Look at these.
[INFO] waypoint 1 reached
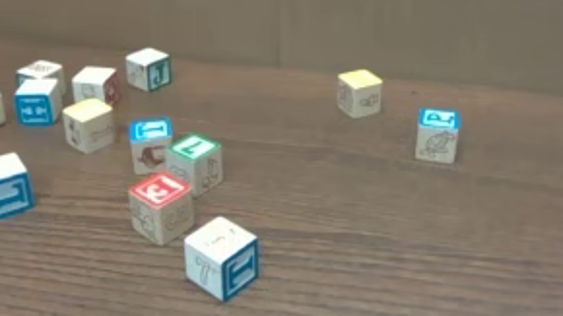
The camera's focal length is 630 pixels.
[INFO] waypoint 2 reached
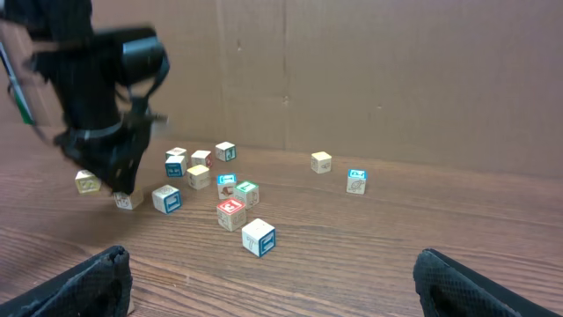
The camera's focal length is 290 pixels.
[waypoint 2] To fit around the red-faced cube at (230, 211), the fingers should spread 4 centimetres.
